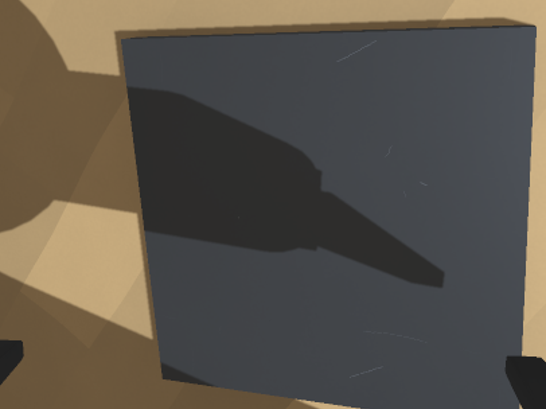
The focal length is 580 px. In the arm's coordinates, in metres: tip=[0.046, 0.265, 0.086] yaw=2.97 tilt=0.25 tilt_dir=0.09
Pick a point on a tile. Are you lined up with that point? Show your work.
Tile: pixel (339, 213)
Spot straight below the gripper: (311, 272)
Error right in the image ≈ 0.006 m
Error up in the image ≈ 0.016 m
Image right, in the arm's axes = (cos(yaw), sin(yaw)) = (cos(2.97), sin(2.97)) = (-0.985, 0.171)
Image up, in the arm's axes = (-sin(yaw), cos(yaw)) = (-0.171, -0.985)
Move = error right * image right + error up * image up = 0.006 * (-0.985, 0.171) + 0.016 * (-0.171, -0.985) = (-0.009, -0.015) m
Goal = tip + move = (0.046, 0.265) + (-0.009, -0.015) = (0.037, 0.250) m
Length of the move = sqrt((-0.009)^2 + (-0.015)^2) = 0.017 m
Lined up (within 0.02 m)? 0.017 < 0.02, so yes
